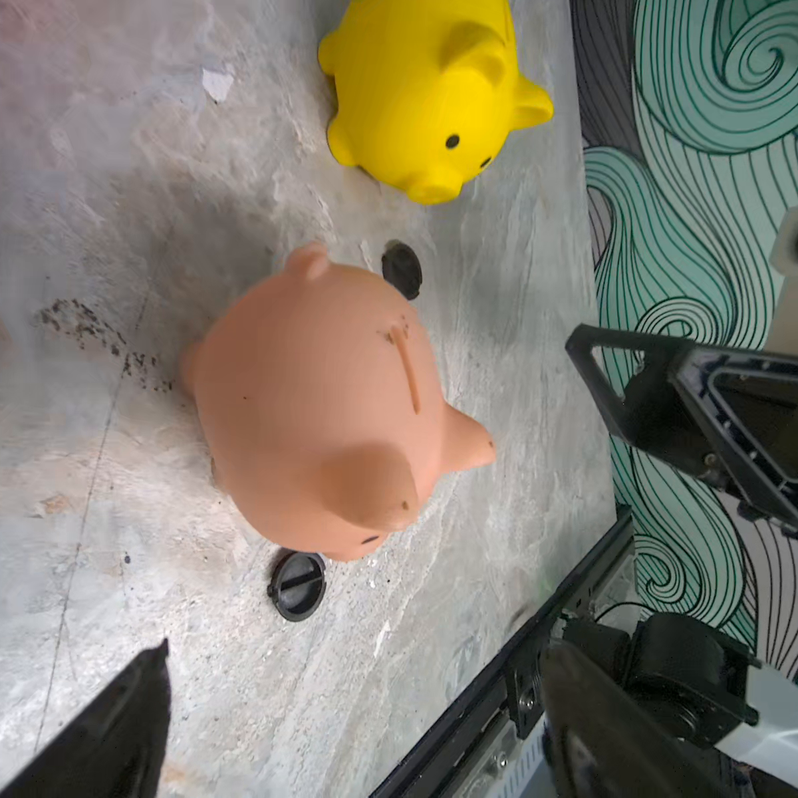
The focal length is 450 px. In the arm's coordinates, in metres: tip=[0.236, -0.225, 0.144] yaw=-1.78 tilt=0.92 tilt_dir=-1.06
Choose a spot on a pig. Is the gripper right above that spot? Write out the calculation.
Pig: pixel (334, 433)
Where the gripper would land: (132, 554)
Offset right in the image ≈ 0.038 m
Offset up in the image ≈ 0.047 m
Image right, in the arm's axes = (cos(yaw), sin(yaw)) = (cos(-1.78), sin(-1.78)) = (-0.208, -0.978)
Image up, in the arm's axes = (-sin(yaw), cos(yaw)) = (0.978, -0.208)
Move = offset right × image right + offset up × image up = 0.038 × (-0.208, -0.978) + 0.047 × (0.978, -0.208) = (0.038, -0.047) m
Target = tip + move = (0.236, -0.225) + (0.038, -0.047) = (0.274, -0.272) m
Length of the move = √(0.038² + (-0.047)²) = 0.060 m
Lined up (within 0.02 m)? 0.060 ≥ 0.02, so no
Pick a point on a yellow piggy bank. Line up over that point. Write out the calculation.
Yellow piggy bank: pixel (419, 62)
Where the gripper would land: (132, 554)
Offset right in the image ≈ 0.109 m
Offset up in the image ≈ 0.232 m
Image right, in the arm's axes = (cos(yaw), sin(yaw)) = (cos(-1.78), sin(-1.78)) = (-0.208, -0.978)
Image up, in the arm's axes = (-sin(yaw), cos(yaw)) = (0.978, -0.208)
Move = offset right × image right + offset up × image up = 0.109 × (-0.208, -0.978) + 0.232 × (0.978, -0.208) = (0.204, -0.155) m
Target = tip + move = (0.236, -0.225) + (0.204, -0.155) = (0.440, -0.380) m
Length of the move = √(0.204² + (-0.155)²) = 0.256 m
Already lined up (within 0.02 m)? 0.256 ≥ 0.02, so no
